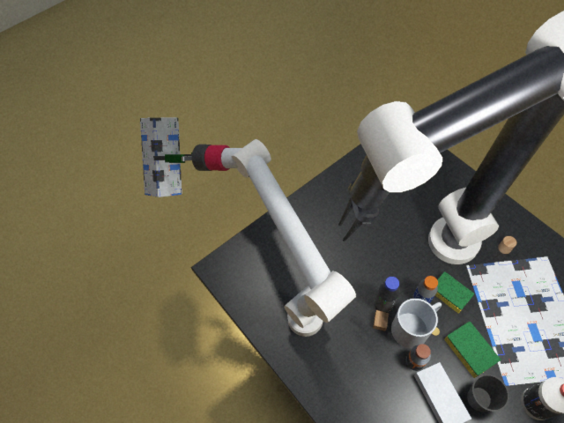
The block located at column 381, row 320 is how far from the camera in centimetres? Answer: ~114.4 cm
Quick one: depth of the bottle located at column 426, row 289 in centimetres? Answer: ~110.3 cm
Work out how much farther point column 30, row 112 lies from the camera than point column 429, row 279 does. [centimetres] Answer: ~142.7 cm
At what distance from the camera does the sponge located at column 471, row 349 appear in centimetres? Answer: ~109.2 cm
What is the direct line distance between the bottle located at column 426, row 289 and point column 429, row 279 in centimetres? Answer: ~2.4 cm
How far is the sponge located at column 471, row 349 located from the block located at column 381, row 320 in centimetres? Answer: ~21.0 cm
